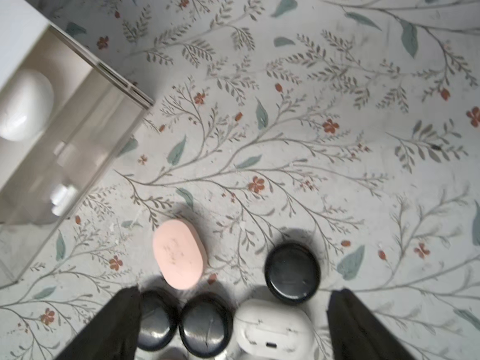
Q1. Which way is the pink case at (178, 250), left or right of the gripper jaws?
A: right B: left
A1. B: left

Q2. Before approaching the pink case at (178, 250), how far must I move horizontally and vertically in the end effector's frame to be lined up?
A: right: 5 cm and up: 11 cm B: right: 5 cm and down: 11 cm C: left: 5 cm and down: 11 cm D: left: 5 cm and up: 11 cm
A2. C: left: 5 cm and down: 11 cm

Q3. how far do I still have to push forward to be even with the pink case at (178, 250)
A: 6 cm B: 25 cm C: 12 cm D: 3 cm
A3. C: 12 cm

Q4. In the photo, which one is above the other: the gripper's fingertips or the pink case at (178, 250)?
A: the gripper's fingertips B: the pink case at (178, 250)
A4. B: the pink case at (178, 250)

